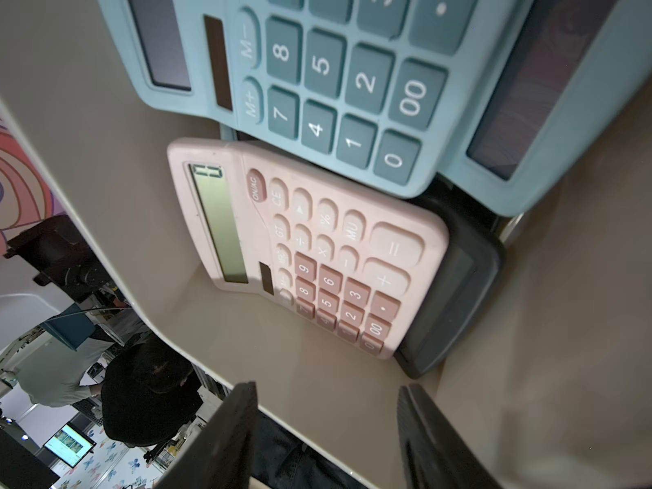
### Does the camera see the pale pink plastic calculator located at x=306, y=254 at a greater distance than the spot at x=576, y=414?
yes

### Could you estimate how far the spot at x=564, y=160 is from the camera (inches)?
about 3.2 in

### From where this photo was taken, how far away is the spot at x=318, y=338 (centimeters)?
about 19.7 cm

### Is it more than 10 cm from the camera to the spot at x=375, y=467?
yes

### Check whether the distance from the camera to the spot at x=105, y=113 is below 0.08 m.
no

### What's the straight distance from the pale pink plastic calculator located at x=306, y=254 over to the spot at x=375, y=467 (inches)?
about 4.6 in

